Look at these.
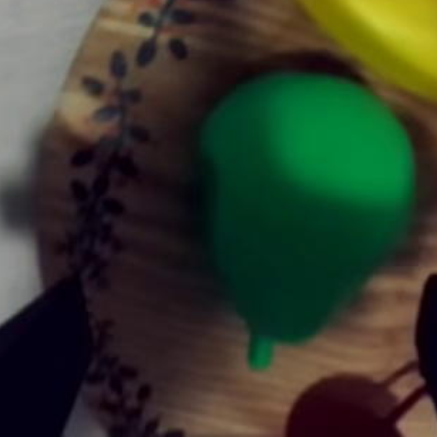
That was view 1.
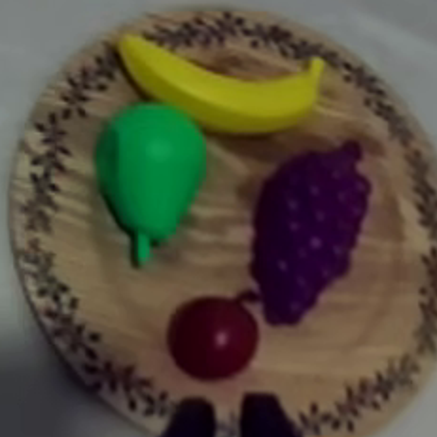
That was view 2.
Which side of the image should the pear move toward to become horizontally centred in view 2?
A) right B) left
A)
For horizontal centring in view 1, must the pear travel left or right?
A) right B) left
B)
